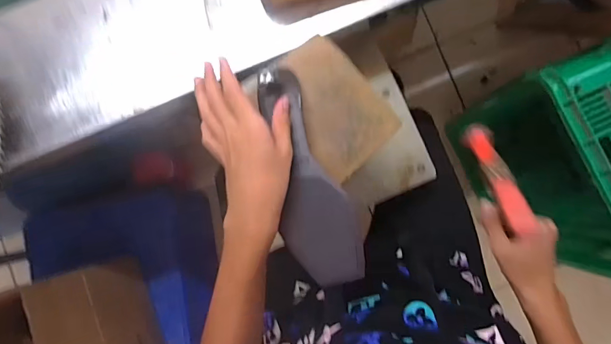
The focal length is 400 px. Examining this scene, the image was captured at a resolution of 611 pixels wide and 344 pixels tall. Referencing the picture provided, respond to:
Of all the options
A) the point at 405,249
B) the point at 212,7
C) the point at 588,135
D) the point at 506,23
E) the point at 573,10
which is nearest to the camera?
the point at 212,7

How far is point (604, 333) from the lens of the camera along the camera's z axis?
3.848 feet

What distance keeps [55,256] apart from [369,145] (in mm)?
967

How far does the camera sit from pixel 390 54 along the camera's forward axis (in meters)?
1.282

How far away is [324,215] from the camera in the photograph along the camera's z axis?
413 millimetres

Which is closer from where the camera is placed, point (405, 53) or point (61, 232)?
point (61, 232)

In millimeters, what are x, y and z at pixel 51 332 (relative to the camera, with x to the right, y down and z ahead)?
(-424, 267, 663)

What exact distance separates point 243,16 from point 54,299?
0.580 m

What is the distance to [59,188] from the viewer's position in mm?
1041

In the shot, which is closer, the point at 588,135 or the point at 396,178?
the point at 396,178

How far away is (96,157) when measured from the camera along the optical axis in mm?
1053

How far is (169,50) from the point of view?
50.6 centimetres

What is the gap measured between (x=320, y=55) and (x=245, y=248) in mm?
232

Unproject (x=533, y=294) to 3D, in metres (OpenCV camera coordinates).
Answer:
(0.264, 0.142, 0.461)

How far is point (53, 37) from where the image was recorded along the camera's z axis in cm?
51.5

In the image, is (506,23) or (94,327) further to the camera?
(506,23)

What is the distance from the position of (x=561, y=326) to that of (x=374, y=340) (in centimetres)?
25.1

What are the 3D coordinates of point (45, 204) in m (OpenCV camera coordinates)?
(-0.681, 0.085, 1.040)

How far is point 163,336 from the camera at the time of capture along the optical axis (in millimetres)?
968

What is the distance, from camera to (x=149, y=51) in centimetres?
51.0

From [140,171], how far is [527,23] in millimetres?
1180

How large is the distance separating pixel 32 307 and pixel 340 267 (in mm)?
547

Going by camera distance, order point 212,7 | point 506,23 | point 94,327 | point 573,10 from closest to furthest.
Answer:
1. point 212,7
2. point 94,327
3. point 573,10
4. point 506,23
